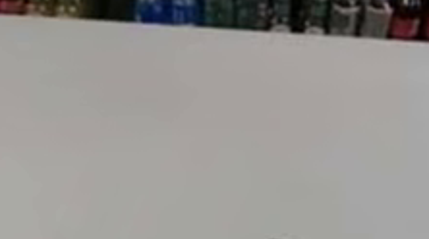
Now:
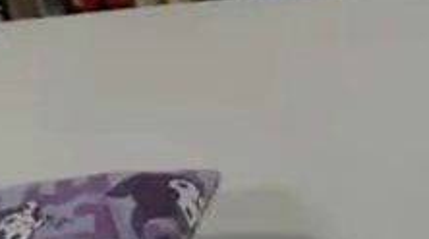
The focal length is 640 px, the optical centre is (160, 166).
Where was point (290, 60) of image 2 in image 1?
[108, 76]
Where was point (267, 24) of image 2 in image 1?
[101, 46]
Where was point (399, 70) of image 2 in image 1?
[185, 95]
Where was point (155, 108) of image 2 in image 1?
out of view
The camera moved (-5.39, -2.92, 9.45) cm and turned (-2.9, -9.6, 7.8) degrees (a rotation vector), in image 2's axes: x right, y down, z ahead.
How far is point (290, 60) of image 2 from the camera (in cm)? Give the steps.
In image 1: (108, 76)
Lens distortion: small
With the camera's turn undone = (108, 76) rotated by (2.9, 9.6, -7.8) degrees = (201, 43)
Shift in x = 201 − 290 = -89 px
Pixels from centre = 201 − 160 = 41 px
Depth = (focal length × move right − pixels from centre × move ahead) ÷ shift = (640 × (-5.39) − 41 × 9.45) ÷ (-89) = (-3449.6 − 387.45) ÷ (-89) = -3837.05 ÷ (-89) = 43.1 cm
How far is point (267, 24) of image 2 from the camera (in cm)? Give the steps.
In image 1: (101, 46)
Lens distortion: small
With the camera's turn undone = (101, 46) rotated by (2.9, 9.6, -7.8) degrees = (190, 15)
Shift in x = 190 − 267 = -77 px
Pixels from centre = 190 − 160 = 30 px
Depth = (focal length × move right − pixels from centre × move ahead) ÷ shift = (640 × (-5.39) − 30 × 9.45) ÷ (-77) = (-3449.6 − 283.5) ÷ (-77) = -3733.1 ÷ (-77) = 48.5 cm
